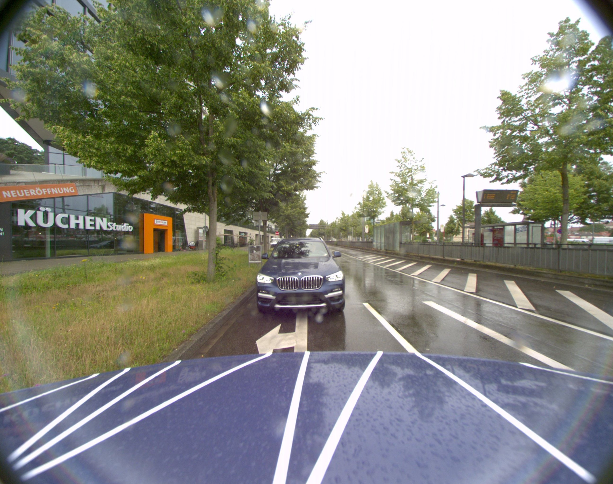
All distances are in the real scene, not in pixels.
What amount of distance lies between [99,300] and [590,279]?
13281 mm

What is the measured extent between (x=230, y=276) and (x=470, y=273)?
33.9ft

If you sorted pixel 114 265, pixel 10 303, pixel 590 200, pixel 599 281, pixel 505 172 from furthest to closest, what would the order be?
pixel 590 200 > pixel 114 265 > pixel 505 172 > pixel 599 281 > pixel 10 303

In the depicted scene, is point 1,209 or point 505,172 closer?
point 505,172

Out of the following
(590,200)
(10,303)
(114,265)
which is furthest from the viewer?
(590,200)

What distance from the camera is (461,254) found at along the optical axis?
11.2 m

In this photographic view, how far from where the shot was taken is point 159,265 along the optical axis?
10.7 m

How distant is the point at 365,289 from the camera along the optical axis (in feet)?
23.8

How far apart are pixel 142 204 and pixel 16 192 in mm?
27330

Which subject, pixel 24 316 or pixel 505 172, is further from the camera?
pixel 505 172

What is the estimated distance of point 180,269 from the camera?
10.0 metres

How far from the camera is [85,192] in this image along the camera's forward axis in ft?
52.0

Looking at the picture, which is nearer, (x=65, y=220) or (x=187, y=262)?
(x=187, y=262)

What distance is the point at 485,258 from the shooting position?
9.67m

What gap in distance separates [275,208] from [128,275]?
10571 millimetres

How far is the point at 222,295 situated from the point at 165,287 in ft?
6.99

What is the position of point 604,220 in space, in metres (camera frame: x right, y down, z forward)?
(33.29, -2.63, 24.16)

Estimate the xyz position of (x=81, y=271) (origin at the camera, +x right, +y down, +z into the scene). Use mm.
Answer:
(-8279, 983, 7888)

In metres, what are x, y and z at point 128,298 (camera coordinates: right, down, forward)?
(-4.54, 1.37, 5.46)

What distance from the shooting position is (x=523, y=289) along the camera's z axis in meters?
7.38

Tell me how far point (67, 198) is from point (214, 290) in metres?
16.6

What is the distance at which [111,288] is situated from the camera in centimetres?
632

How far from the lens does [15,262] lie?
12220mm
